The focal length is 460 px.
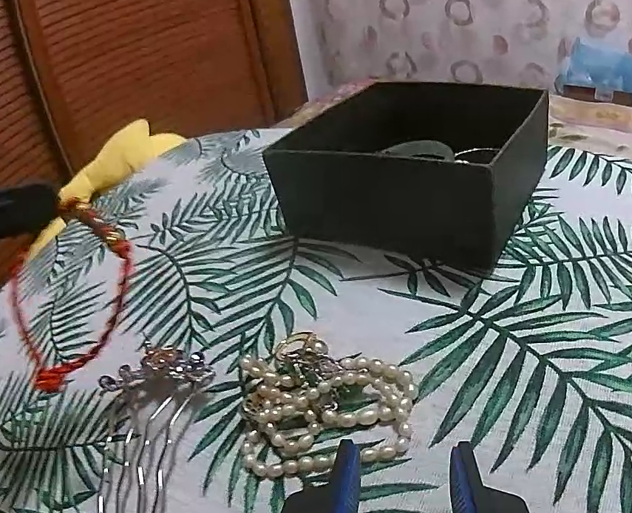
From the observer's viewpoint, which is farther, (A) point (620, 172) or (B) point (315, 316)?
(A) point (620, 172)

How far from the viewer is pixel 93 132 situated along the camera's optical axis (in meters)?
0.980

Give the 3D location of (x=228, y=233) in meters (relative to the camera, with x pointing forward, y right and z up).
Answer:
(0.306, -0.060, 0.017)

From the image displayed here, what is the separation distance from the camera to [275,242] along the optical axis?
0.918ft

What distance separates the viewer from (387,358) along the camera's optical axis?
0.181 m

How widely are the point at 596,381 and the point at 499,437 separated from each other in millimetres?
46

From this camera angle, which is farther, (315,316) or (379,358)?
(315,316)

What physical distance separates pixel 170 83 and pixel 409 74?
54.07 inches

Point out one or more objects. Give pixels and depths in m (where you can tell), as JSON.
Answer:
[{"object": "palm-leaf cloth", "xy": [630, 363], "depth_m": 0.144}, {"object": "silver hair comb", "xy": [149, 430], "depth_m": 0.184}, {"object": "red braided cord bracelet", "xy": [72, 307]}]

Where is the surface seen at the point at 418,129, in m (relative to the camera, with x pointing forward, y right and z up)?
(0.316, 0.070, 0.094)

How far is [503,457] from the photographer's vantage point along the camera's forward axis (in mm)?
131

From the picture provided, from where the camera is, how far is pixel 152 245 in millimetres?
328

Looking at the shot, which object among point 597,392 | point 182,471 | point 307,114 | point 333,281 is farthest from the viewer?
point 307,114

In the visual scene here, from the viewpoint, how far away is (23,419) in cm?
21.6

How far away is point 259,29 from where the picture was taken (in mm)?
1371

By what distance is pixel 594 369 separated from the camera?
0.147 meters

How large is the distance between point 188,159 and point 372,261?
30.7 centimetres

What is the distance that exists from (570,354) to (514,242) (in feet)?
0.264
